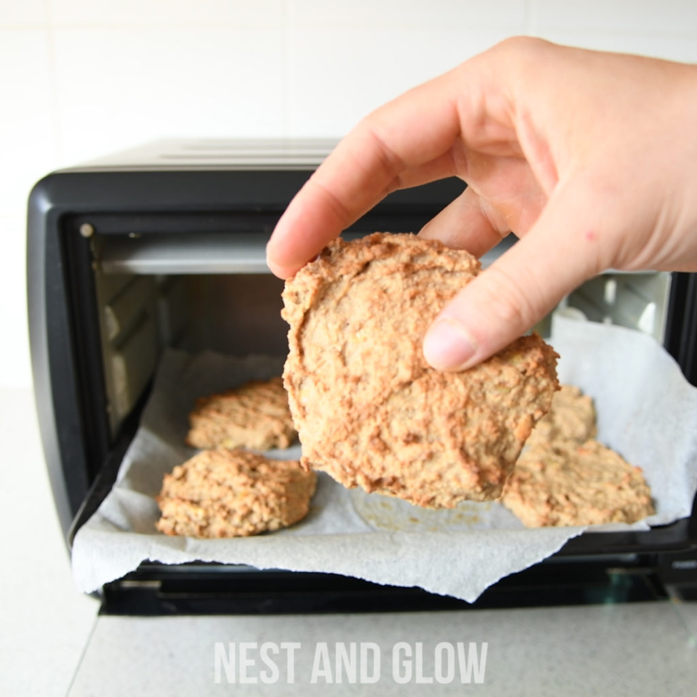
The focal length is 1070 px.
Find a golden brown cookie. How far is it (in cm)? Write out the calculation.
Position in the image: (393, 377)
Edge pixels: (312, 262), (497, 496)
Size in the image = sqrt((497 - 312)^2 + (496 - 262)^2) = 298 px
True size: about 9.0 cm
Distance from the camera = focal length * true size / size in the image = 1070 * 9.0 / 298 = 32.3 cm
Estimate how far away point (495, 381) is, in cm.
31.8
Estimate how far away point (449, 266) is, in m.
0.33
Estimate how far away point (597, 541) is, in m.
0.43
